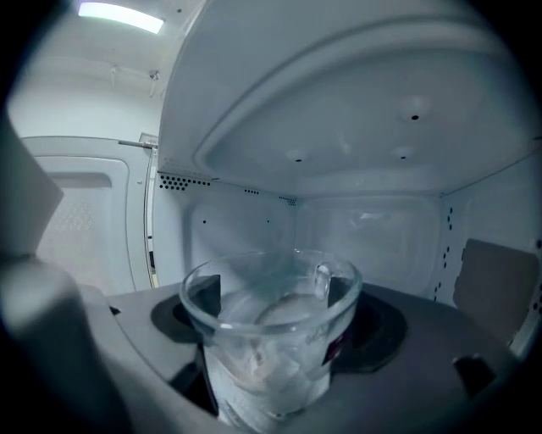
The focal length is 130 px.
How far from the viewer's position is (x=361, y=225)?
0.21 meters

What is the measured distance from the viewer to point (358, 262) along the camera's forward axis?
207 millimetres

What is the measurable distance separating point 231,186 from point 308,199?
0.17 m

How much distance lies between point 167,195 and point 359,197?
29.2 cm

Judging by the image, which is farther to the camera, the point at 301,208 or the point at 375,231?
the point at 301,208

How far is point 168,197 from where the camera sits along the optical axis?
117mm

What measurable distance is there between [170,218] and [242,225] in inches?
4.54

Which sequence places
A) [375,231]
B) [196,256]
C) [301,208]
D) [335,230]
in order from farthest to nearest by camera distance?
1. [301,208]
2. [335,230]
3. [375,231]
4. [196,256]

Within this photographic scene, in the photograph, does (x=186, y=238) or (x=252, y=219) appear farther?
(x=252, y=219)

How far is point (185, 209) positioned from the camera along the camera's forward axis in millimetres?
135

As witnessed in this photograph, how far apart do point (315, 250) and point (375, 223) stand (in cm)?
13.3

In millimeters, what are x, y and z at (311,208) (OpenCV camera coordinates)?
(85, -18, 277)

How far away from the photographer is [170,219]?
121mm

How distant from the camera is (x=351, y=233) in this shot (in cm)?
22.1

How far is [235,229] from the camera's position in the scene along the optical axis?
0.21 meters

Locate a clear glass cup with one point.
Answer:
[271, 339]

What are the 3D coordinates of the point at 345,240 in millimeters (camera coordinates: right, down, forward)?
(142, 45, 227)

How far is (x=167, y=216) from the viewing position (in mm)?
118
